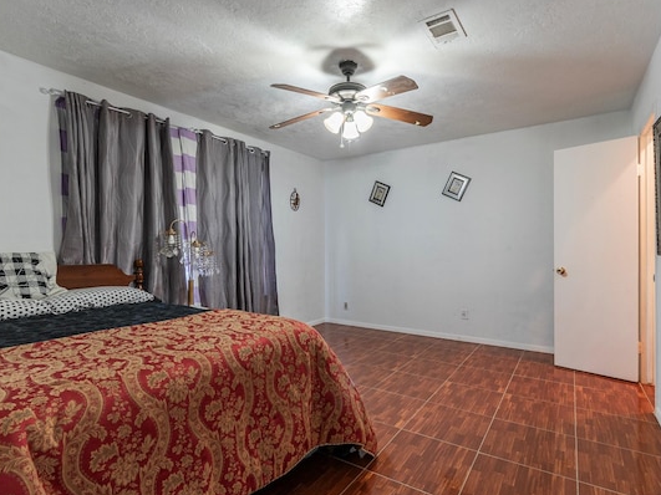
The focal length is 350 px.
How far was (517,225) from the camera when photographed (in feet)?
12.3

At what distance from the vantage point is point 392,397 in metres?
2.63

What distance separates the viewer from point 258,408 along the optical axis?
1534mm

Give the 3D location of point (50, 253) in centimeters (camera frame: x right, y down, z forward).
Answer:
(-191, 4, 250)

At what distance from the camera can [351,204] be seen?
16.4ft

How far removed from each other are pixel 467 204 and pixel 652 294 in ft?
6.17

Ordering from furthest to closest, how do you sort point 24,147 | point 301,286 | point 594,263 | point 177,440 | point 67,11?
point 301,286
point 594,263
point 24,147
point 67,11
point 177,440

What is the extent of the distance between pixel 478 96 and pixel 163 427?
3.13 meters

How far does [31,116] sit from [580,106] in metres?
4.38

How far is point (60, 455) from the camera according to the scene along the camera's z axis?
0.96 metres

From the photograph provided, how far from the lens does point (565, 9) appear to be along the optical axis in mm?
1851

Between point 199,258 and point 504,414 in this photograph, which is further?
point 199,258

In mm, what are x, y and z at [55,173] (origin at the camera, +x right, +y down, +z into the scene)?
(-1958, -528, 2613)

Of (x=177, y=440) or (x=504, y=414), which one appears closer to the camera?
(x=177, y=440)

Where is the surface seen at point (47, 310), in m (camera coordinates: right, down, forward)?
(-1.66, 0.37, 2.15)

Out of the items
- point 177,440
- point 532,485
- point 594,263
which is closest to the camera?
point 177,440

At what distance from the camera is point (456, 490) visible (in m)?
1.61

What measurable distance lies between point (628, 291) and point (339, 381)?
2.60 meters

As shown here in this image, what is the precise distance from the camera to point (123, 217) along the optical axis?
113 inches

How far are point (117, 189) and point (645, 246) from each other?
4263mm

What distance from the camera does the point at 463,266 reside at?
4108 millimetres

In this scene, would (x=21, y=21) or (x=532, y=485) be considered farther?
(x=21, y=21)

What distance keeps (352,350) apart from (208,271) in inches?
67.6
